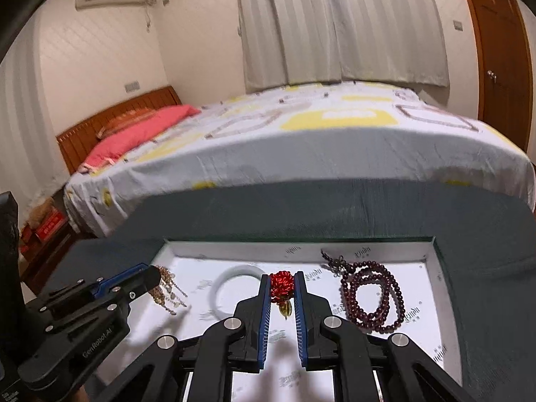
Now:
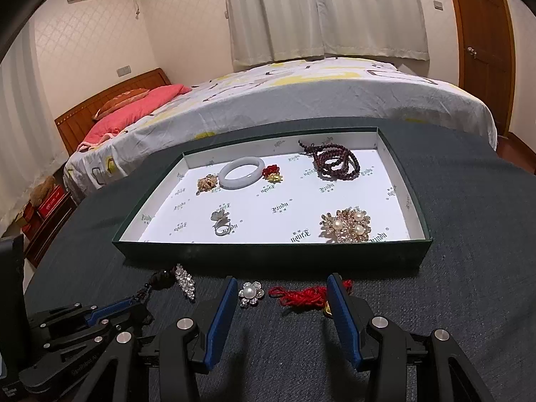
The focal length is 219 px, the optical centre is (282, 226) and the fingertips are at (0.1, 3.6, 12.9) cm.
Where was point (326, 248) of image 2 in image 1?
out of view
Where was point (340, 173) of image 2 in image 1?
[378, 322]
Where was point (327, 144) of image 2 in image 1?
[362, 262]
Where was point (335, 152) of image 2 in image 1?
[372, 277]
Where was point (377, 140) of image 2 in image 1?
[430, 252]
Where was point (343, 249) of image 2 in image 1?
out of view
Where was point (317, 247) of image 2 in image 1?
out of view
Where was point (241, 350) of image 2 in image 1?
out of view
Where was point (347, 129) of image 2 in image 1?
[392, 238]
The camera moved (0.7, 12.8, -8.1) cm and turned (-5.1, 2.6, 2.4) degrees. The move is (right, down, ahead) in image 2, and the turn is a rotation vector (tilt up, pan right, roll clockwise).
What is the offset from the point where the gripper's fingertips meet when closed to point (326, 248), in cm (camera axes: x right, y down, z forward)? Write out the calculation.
Same point in image 1: out of view, so can't triangulate
Depth by eye ≈ 14.9 cm
Right of the camera = (x - centre x) * depth / focal length = (326 - 282) * 14.9 / 219 = 3.0 cm
Down from the camera = (y - centre y) * depth / focal length = (248 - 226) * 14.9 / 219 = 1.5 cm
Offset = (right, down, depth) - fingertips = (3.0, 1.5, 14.9) - (0.1, 3.6, 12.9) = (2.9, -2.1, 2.0) cm
If I closed now, would that point be between the fingertips? no
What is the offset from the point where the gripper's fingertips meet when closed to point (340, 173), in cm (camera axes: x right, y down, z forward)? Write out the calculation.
Same point in image 1: (378, 322)
Lens distortion: too large to triangulate
Depth by eye ≈ 25.0 cm
Right of the camera ≈ 6.9 cm
Down from the camera ≈ -6.4 cm
Offset = (right, down, depth) - fingertips = (6.9, -6.4, 25.0) - (0.1, 3.6, 12.9) = (6.8, -10.0, 12.1) cm
If I closed now, would that point be between the fingertips? no
